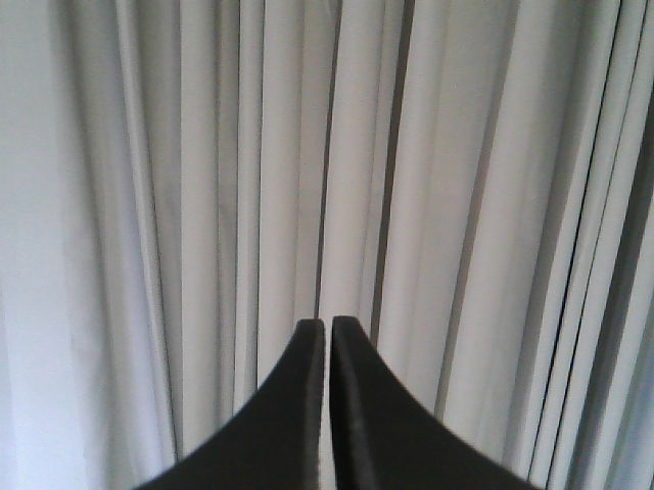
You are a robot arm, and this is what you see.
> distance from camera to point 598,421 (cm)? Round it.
91 cm
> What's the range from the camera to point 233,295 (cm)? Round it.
92 cm
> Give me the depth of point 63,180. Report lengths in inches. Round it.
30 in
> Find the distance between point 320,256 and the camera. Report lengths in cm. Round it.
89 cm
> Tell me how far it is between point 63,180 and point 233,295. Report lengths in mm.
336 mm
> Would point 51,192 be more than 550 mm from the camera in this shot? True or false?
True
